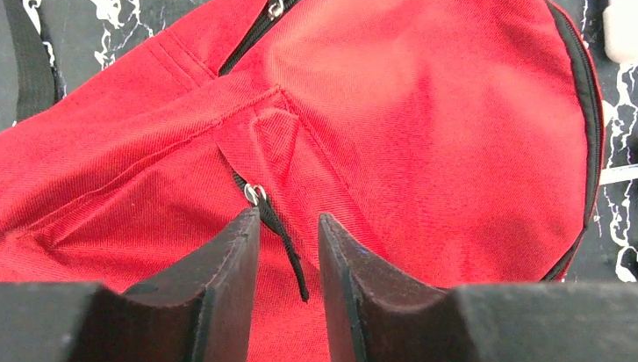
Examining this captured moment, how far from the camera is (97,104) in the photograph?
209mm

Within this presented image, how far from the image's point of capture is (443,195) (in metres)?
0.233

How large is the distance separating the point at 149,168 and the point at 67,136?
0.184ft

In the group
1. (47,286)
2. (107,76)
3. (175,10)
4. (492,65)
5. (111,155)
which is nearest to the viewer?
(47,286)

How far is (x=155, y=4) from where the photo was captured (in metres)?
0.281

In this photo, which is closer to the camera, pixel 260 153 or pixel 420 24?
pixel 260 153

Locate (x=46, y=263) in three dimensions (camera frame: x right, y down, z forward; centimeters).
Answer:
(-14.5, 4.4, 19.1)

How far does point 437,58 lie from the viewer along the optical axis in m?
0.227

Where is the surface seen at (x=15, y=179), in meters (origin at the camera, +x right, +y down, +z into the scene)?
(-0.166, -0.001, 0.194)

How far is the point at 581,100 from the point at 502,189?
0.266 ft

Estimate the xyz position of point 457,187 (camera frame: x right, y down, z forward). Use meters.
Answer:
(0.082, 0.004, 0.232)

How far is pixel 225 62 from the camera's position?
0.202 m

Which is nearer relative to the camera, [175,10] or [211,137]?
[211,137]

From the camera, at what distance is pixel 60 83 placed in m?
0.276

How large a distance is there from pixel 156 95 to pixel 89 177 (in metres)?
0.058

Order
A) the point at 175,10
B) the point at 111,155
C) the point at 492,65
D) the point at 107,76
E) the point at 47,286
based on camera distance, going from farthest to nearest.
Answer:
1. the point at 175,10
2. the point at 492,65
3. the point at 107,76
4. the point at 111,155
5. the point at 47,286

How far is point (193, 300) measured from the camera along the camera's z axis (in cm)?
6.1

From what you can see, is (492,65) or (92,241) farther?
(492,65)

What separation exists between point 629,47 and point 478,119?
19.1cm

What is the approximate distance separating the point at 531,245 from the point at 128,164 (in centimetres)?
23.1

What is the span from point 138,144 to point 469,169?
0.613ft

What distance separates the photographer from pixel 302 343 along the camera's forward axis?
215mm

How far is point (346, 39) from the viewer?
20.7cm
